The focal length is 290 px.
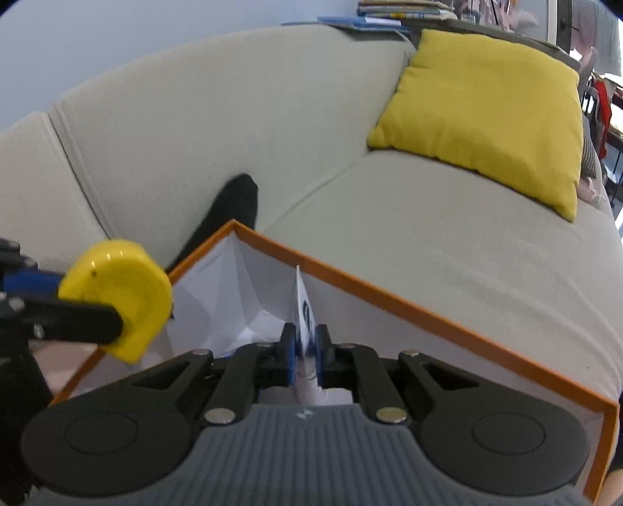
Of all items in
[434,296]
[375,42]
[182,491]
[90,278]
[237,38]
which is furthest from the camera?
[375,42]

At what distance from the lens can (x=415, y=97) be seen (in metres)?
0.489

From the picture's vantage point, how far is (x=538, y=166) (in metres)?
0.349

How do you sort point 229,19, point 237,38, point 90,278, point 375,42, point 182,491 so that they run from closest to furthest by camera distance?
point 182,491, point 90,278, point 237,38, point 229,19, point 375,42

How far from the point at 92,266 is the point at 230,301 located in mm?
145

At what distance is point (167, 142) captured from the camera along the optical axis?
11.80 inches

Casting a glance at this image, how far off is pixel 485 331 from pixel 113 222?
0.415 metres

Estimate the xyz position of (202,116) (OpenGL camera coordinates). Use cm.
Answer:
(-13.3, 19.0, -32.2)

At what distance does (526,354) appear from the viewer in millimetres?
219

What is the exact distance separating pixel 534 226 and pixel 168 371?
0.470 m

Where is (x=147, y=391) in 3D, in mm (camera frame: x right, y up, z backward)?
(-41, -32, -61)

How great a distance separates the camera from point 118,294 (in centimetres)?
11.2

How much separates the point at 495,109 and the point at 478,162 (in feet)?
0.406

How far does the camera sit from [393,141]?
20.11 inches

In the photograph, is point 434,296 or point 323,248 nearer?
point 434,296

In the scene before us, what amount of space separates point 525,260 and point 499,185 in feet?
0.575

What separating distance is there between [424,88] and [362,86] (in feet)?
0.434

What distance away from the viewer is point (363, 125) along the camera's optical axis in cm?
52.6

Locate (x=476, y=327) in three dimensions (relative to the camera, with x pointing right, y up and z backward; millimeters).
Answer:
(170, -63, -251)

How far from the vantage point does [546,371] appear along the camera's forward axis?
0.103m

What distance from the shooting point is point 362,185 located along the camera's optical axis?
45.8 centimetres

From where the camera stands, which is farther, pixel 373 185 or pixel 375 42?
pixel 375 42
